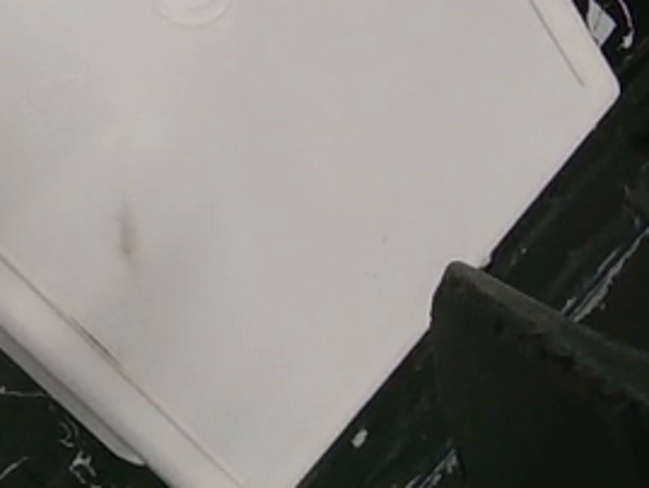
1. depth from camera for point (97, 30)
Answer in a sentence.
Seen from the camera, point (97, 30) lies at a depth of 219 mm.
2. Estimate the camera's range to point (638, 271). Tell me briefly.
Point (638, 271) sits 479 mm from the camera.
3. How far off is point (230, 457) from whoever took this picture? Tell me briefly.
The image puts point (230, 457) at a depth of 266 mm.
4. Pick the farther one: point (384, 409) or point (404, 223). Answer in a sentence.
Of point (384, 409) and point (404, 223), the more remote from the camera is point (384, 409).
